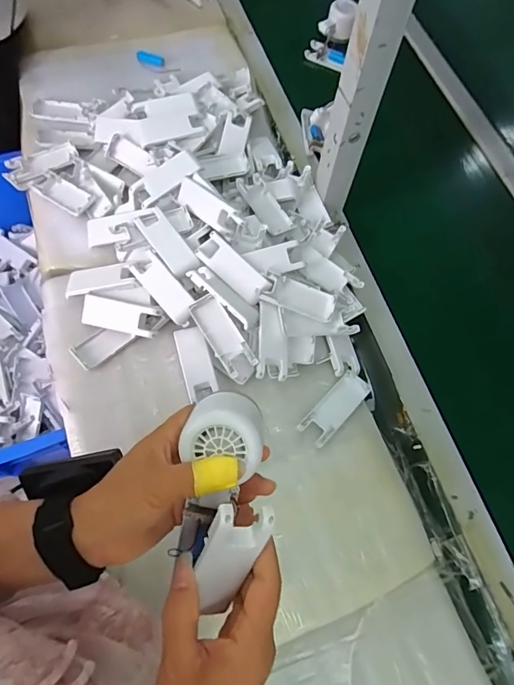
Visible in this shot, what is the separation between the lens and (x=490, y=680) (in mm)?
454

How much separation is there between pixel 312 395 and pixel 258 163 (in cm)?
35.5

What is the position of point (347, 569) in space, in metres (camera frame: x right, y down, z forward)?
(0.098, 0.247, 0.480)

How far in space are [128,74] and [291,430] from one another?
0.684 m

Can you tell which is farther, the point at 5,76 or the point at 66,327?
the point at 5,76

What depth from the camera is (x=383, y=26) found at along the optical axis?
443mm

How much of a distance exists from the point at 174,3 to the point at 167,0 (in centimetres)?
1.6

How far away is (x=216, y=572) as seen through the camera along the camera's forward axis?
11.27 inches

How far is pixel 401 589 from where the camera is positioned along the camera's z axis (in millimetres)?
478

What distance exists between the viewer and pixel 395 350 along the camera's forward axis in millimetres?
610

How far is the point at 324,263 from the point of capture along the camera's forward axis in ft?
1.973

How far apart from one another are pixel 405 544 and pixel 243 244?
413 millimetres

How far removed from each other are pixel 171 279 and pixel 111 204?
15.8cm

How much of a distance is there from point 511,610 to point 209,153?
2.284 ft

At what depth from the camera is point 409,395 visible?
0.581 m

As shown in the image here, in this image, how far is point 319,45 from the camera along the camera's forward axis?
2.791ft

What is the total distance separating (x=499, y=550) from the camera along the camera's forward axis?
1.669ft

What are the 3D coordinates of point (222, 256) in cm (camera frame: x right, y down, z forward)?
(-4.5, -11.1, 56.6)

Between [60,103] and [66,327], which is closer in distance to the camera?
[66,327]

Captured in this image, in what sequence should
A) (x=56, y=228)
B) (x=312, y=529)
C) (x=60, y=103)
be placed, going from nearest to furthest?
(x=312, y=529) → (x=56, y=228) → (x=60, y=103)

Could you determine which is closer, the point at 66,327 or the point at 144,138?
the point at 66,327

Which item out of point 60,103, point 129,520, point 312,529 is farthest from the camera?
point 60,103

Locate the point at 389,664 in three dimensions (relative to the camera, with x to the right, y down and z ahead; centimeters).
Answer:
(13.7, 33.2, 45.6)
